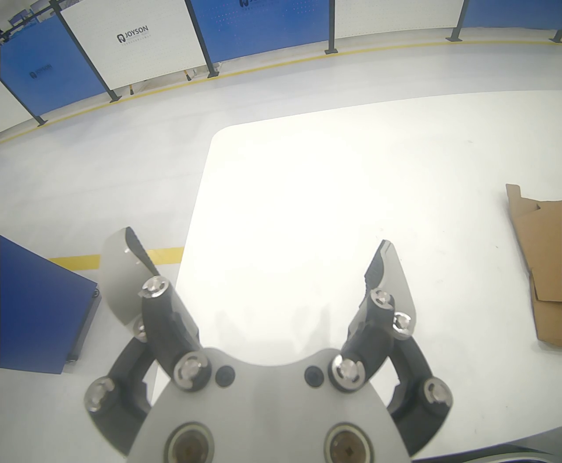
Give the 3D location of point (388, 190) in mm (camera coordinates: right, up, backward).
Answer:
(189, 66, -338)

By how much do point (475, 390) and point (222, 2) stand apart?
10.252 feet

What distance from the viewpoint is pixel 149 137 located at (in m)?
1.99

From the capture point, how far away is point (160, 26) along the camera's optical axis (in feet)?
6.94

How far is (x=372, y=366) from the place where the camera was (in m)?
0.06

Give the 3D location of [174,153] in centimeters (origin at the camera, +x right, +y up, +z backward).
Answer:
(-82.0, 65.2, -173.7)

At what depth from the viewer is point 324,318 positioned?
0.25 metres

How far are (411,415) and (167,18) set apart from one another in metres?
3.27

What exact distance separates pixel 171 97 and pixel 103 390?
313.1 centimetres

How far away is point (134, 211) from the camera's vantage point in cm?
142.8

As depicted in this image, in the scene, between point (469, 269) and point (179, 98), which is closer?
point (469, 269)

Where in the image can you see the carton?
(532, 246)

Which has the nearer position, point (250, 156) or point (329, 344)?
point (329, 344)

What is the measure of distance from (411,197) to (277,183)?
222 millimetres

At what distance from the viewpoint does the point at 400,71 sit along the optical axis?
6.199ft

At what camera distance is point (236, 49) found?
2358 millimetres

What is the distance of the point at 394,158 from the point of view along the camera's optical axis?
378 mm

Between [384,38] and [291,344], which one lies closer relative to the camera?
[291,344]
